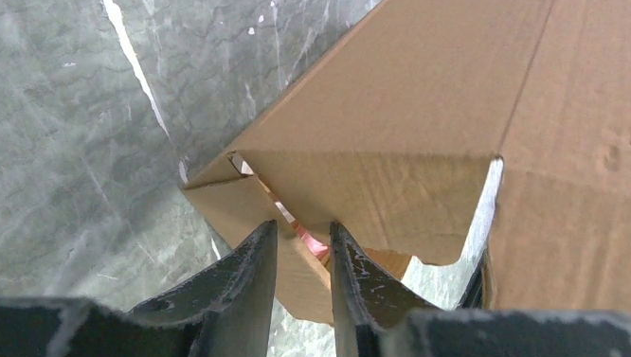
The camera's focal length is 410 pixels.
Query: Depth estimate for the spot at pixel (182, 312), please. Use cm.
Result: About 7.0 cm
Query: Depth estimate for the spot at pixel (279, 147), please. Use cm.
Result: About 14.4 cm
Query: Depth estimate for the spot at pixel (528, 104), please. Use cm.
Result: About 12.0 cm
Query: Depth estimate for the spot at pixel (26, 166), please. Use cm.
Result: About 13.8 cm
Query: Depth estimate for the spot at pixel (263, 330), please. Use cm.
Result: About 11.5 cm
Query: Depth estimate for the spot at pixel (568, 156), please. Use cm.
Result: About 10.3 cm
